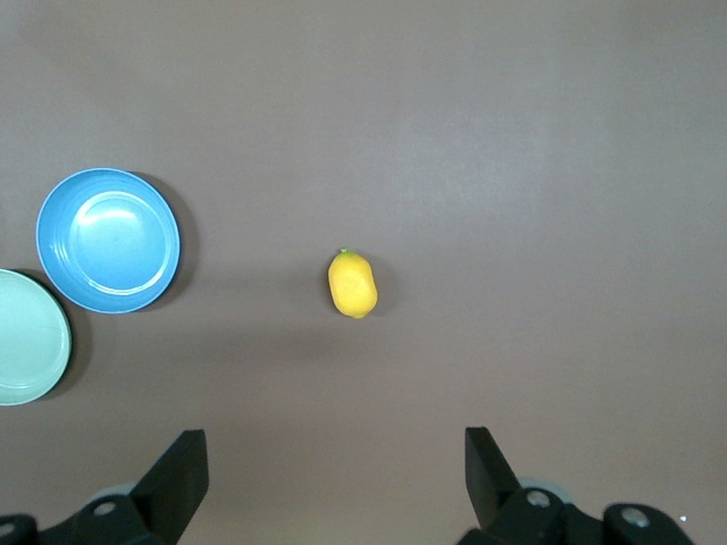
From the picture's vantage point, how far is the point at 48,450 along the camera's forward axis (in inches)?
26.05

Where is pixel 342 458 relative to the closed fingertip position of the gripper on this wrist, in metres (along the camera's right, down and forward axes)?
(-0.024, 0.211, 0.481)

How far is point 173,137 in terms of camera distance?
59.4 centimetres

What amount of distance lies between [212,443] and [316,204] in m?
0.384

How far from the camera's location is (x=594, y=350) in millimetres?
609

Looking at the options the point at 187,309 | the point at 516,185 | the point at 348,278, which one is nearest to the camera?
the point at 348,278

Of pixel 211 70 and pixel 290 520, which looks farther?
pixel 290 520

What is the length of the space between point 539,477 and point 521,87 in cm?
54.6

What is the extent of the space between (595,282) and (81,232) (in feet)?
2.339

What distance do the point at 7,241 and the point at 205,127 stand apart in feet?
1.089

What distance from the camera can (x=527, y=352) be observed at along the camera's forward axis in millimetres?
613

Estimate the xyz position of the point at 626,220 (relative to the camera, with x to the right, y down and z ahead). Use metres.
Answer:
(0.349, -0.072, 0.585)

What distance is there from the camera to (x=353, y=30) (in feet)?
1.862

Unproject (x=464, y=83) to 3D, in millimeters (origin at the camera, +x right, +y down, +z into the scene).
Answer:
(128, -249, 571)

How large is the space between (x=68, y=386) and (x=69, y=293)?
0.490 ft

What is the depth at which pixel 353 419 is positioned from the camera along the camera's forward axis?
636 mm

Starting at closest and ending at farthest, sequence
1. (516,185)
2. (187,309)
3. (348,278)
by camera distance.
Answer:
(348,278) → (516,185) → (187,309)

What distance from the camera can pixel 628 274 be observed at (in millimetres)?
594

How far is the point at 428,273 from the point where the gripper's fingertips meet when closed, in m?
0.455

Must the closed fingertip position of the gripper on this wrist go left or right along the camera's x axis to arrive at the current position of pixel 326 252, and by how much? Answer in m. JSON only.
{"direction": "left", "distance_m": 0.044}

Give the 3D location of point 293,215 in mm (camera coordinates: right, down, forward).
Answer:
(-99, -81, 602)

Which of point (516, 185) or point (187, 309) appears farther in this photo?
point (187, 309)

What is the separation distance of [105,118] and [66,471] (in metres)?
0.530

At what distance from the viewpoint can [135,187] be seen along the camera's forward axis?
1.943 feet

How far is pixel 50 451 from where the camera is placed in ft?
2.172

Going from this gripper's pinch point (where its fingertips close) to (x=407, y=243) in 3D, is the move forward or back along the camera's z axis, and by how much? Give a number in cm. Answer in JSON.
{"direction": "forward", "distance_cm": 43.7}

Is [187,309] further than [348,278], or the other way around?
[187,309]
